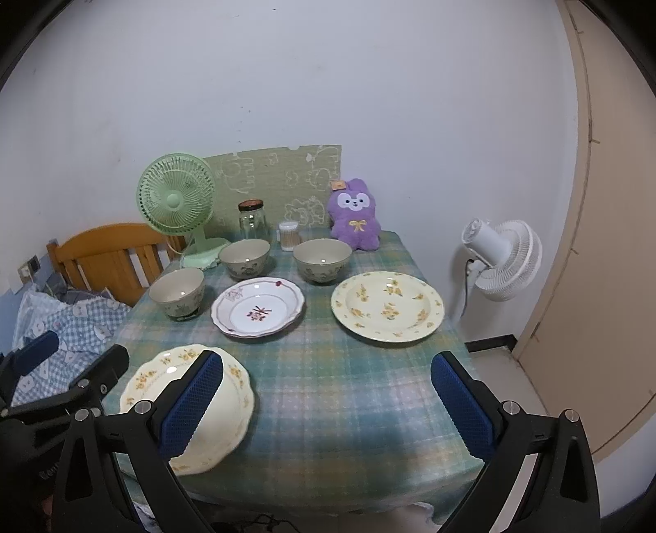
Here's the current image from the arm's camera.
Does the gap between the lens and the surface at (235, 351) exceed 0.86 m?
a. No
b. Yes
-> a. No
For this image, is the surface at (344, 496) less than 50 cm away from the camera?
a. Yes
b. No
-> a. Yes
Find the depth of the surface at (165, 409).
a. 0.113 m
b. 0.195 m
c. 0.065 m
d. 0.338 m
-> c. 0.065 m
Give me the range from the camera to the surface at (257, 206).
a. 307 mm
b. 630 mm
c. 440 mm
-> b. 630 mm
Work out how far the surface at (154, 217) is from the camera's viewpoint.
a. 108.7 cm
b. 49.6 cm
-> b. 49.6 cm
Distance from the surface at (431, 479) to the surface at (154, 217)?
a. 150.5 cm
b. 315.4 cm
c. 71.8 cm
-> c. 71.8 cm
